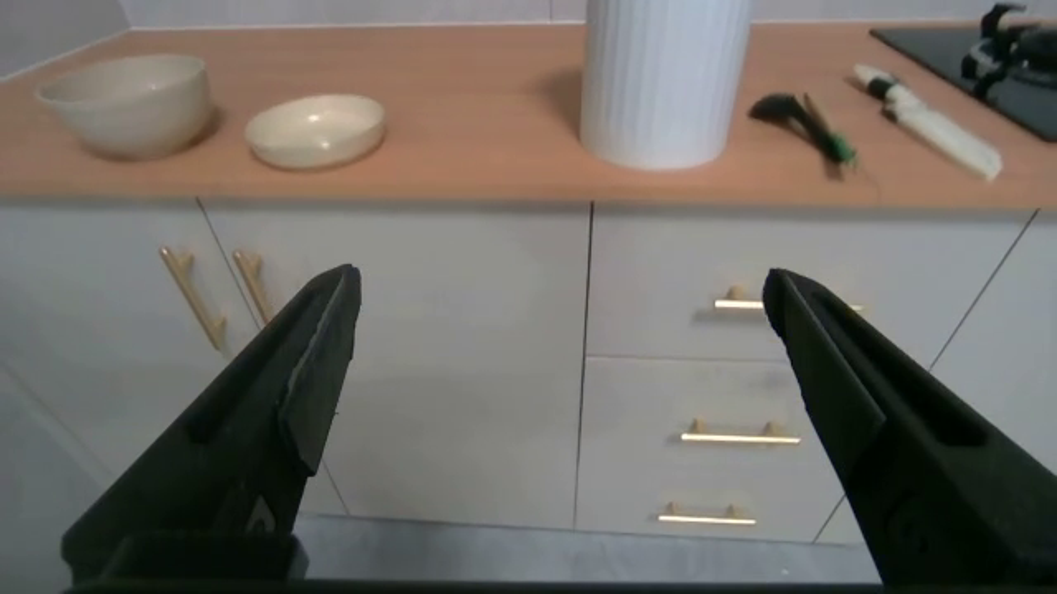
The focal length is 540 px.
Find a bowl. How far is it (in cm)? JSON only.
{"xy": [129, 101], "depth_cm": 46.5}
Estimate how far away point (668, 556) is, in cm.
93.6
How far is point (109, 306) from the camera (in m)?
0.630
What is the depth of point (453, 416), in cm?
71.4
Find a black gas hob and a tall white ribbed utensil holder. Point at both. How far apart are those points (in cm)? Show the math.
Black gas hob: at (996, 58), depth ≈ 67.5 cm
Tall white ribbed utensil holder: at (666, 43), depth ≈ 41.0 cm
Difference in the image plane ≈ 49.2 cm
Depth difference = 67.5 - 41.0 = 26.5 cm
Straight-line distance = √(difference in the image plane² + depth difference²) = √(49.2² + 26.5²) = 55.9 cm
